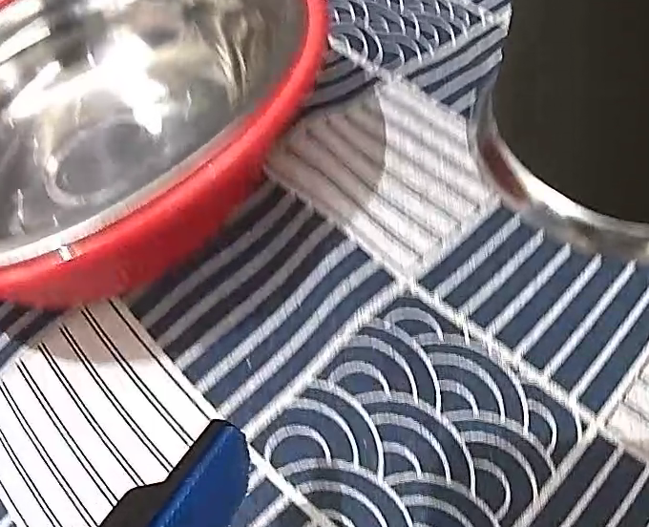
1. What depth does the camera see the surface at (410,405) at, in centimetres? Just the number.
16.7
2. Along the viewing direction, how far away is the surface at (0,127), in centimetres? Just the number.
21.5
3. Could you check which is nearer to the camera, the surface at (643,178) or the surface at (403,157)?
surface at (643,178)
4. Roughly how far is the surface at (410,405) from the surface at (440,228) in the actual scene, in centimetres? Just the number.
6.5
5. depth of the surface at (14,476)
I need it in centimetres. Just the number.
16.4
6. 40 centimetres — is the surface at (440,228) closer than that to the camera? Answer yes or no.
yes
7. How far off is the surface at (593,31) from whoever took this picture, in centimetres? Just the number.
14.0
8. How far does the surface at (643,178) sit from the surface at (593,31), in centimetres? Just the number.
5.4
